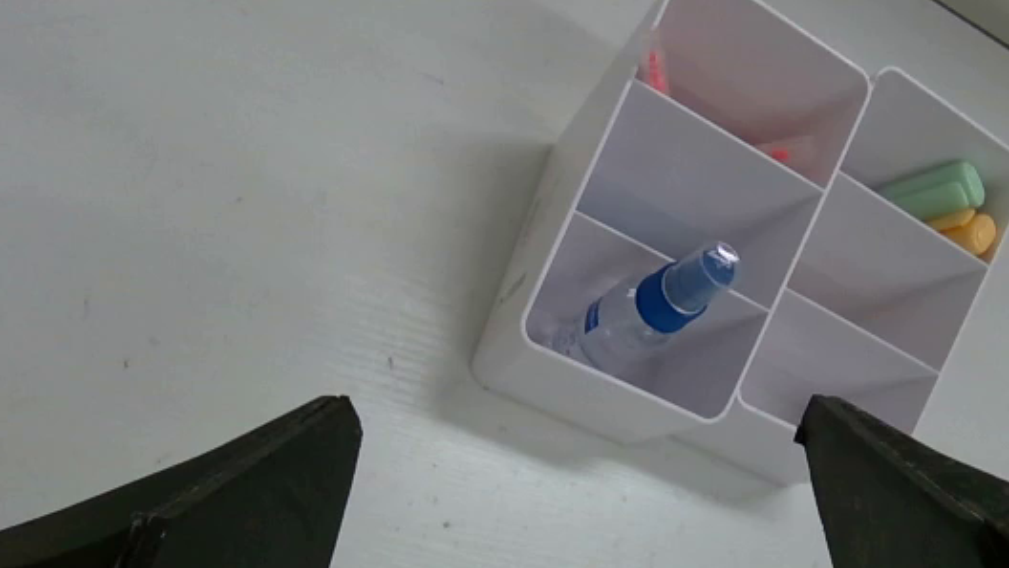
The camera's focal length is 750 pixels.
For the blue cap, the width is 1.8 centimeters.
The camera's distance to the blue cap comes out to 25.9 centimeters.
